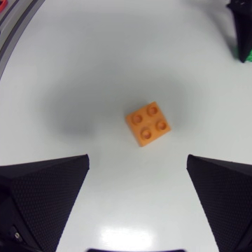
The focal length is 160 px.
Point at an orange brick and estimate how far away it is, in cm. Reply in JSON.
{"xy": [149, 124], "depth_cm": 14.5}
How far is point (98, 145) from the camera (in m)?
0.15
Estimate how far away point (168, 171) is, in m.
0.16
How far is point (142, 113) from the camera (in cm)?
14.6
